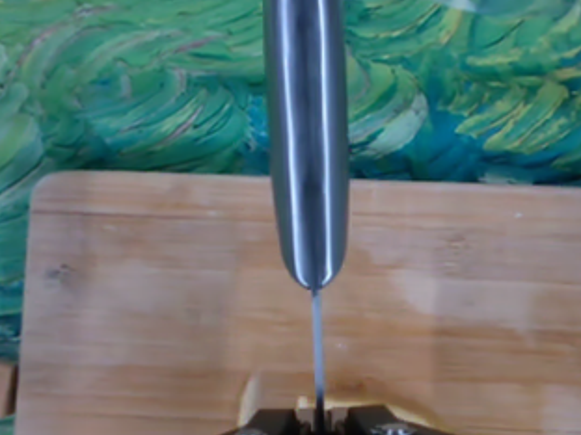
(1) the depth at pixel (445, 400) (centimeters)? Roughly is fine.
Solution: 34 centimeters
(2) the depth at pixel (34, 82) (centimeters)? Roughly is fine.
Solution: 38 centimeters
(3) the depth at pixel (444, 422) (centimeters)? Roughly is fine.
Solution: 34 centimeters
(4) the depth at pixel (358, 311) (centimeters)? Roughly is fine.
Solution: 35 centimeters
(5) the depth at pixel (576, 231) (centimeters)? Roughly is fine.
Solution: 34 centimeters
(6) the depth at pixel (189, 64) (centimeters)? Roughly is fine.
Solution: 37 centimeters
